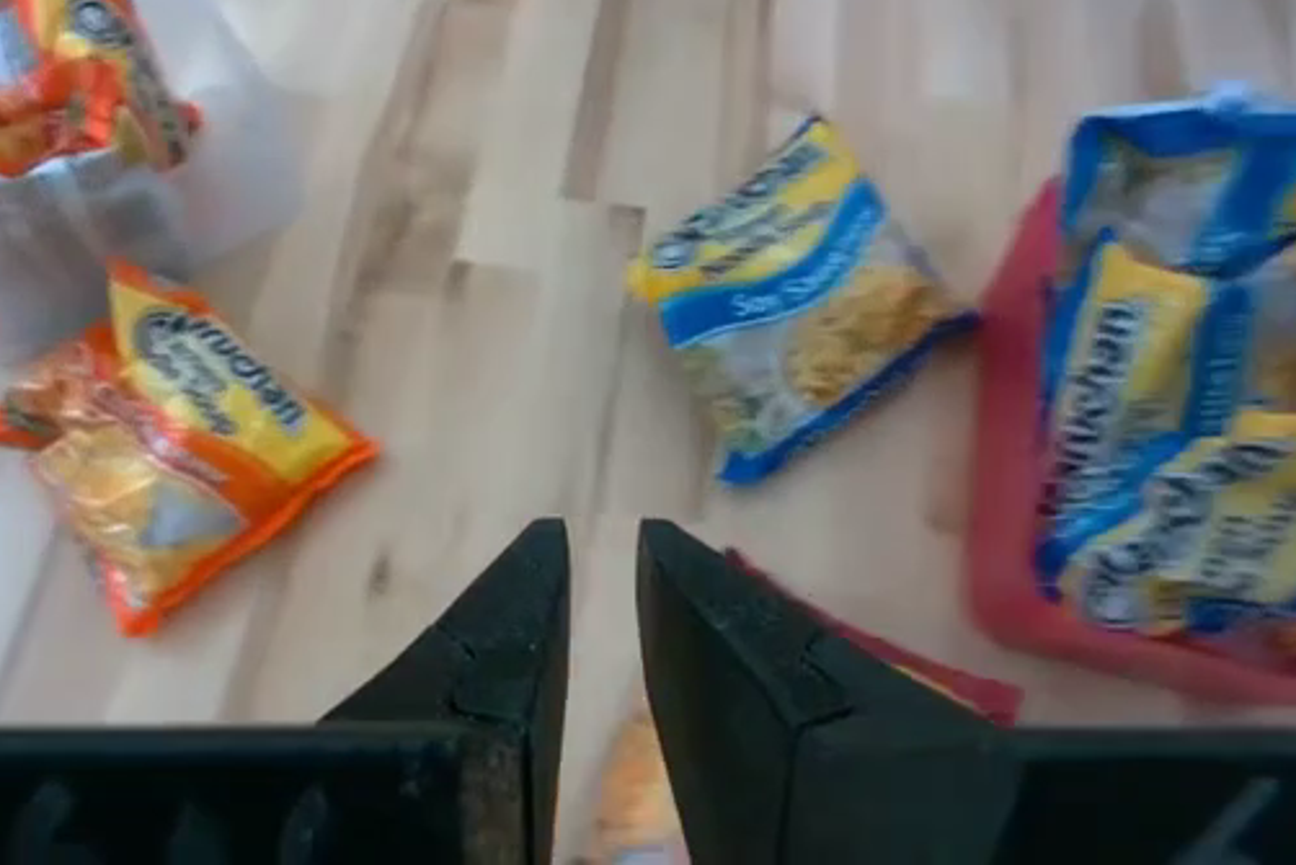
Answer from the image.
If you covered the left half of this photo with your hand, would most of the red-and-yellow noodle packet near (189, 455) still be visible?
No
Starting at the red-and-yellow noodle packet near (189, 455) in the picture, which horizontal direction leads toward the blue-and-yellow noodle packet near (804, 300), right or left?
Right
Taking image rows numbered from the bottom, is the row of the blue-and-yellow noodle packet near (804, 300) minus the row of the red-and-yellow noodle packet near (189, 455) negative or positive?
Positive
